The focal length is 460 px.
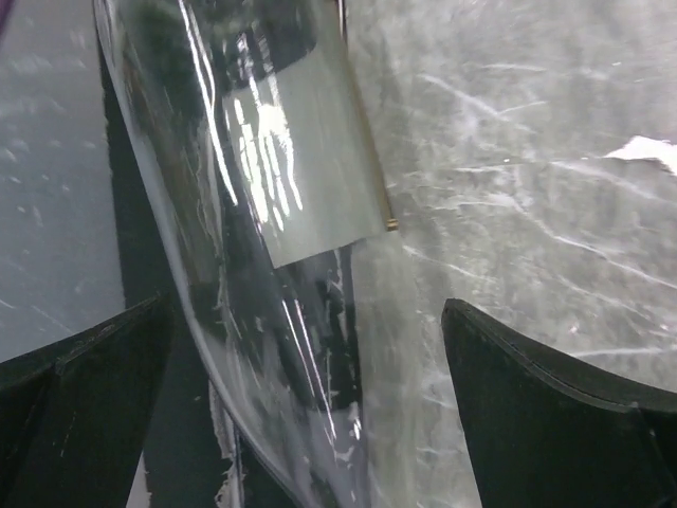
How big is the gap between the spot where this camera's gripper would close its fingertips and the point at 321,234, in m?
0.063

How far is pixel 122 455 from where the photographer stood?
0.112 metres

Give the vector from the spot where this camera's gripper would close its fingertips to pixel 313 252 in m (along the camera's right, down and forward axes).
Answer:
(-0.001, -0.019, 0.059)

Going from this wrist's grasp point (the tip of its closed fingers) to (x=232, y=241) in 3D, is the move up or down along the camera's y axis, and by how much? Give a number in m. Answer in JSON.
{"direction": "up", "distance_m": 0.024}

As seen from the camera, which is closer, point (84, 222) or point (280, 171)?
point (280, 171)

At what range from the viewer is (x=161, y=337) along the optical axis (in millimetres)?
139

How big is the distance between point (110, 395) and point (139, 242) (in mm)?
133

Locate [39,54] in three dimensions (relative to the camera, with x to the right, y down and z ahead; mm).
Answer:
(-154, -102, 228)

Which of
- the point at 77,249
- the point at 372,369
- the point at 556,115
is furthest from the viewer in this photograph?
the point at 77,249

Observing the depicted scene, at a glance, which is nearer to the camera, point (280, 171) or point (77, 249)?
point (280, 171)

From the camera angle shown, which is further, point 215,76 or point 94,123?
point 94,123

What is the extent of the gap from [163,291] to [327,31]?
143mm

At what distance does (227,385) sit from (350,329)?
6.7 centimetres

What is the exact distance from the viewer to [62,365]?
8.8 cm

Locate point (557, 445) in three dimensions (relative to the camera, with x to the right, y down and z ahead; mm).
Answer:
(37, 32, 77)

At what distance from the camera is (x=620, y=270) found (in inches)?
7.40

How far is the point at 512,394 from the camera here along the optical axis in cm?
9.6

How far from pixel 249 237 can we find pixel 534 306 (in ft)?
0.419

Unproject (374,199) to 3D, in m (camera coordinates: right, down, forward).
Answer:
(0.016, -0.024, 0.202)

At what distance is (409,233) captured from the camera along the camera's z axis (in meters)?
0.204

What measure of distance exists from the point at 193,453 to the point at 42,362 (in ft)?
0.534

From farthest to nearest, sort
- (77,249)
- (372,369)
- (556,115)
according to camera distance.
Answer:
(77,249) > (372,369) > (556,115)

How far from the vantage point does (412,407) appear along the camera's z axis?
211 mm

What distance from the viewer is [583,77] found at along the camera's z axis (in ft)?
0.602

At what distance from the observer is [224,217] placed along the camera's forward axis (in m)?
0.208

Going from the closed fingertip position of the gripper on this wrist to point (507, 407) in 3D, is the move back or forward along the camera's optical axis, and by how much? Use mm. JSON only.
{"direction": "back", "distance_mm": 51}

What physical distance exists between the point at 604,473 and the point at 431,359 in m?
0.143
